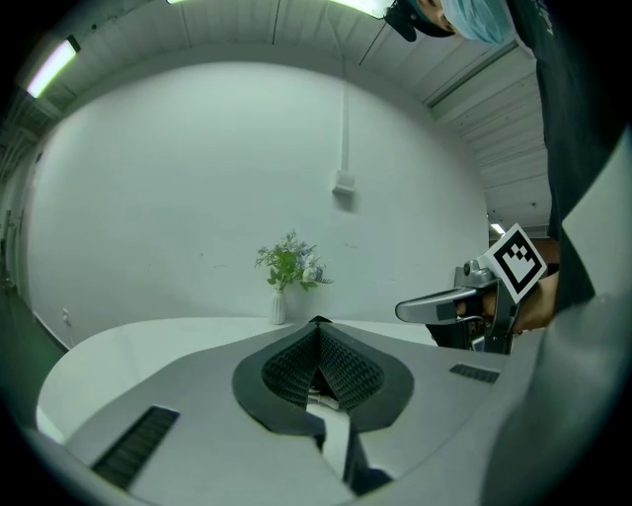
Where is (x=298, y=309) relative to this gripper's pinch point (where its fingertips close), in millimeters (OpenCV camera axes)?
(-78, 181, 466)

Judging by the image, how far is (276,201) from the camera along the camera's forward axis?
56.9cm

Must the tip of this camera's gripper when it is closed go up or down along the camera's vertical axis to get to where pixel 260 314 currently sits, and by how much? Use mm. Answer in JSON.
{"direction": "down", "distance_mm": 191}

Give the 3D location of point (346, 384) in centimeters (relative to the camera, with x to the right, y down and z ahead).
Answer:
(1.7, 7.4, 6.6)

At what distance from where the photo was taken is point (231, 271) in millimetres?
514

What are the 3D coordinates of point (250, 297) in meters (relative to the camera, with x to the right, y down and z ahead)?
(-0.250, 0.176, 0.527)

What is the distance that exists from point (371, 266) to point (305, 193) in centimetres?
44.7

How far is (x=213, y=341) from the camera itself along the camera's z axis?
12.80 inches

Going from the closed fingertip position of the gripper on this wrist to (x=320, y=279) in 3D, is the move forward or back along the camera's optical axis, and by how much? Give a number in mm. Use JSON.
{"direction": "forward", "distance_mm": 311}

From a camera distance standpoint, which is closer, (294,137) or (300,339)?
(300,339)

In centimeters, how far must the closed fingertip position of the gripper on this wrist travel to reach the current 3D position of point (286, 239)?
34.8

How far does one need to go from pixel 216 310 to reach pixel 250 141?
72.3 centimetres

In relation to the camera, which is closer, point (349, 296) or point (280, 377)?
point (280, 377)

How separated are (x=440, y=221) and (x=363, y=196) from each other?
67.4 centimetres

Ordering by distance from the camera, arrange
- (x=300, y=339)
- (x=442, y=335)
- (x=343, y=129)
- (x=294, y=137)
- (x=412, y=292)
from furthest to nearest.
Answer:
(x=412, y=292)
(x=343, y=129)
(x=294, y=137)
(x=442, y=335)
(x=300, y=339)

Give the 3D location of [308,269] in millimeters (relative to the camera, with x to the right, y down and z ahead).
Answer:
(-20, 47, 398)

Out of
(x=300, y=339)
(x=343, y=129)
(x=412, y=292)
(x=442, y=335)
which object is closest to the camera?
(x=300, y=339)

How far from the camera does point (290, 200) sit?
1.917 ft

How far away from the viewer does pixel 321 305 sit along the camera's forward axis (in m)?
0.602

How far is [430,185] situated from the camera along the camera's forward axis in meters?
0.848

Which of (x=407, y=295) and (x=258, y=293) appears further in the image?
(x=407, y=295)

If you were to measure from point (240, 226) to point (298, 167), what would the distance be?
0.353 m

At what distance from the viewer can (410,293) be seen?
744mm

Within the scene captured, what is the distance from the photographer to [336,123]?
0.662 meters

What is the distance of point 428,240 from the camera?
31.70 inches

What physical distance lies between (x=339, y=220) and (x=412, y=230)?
0.468 m

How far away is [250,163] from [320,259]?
19.73 inches
